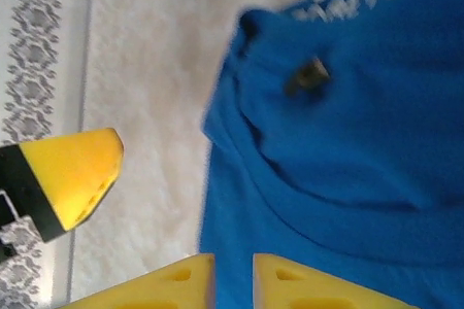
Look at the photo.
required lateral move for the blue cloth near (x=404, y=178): right
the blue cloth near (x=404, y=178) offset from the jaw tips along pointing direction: 27 millimeters
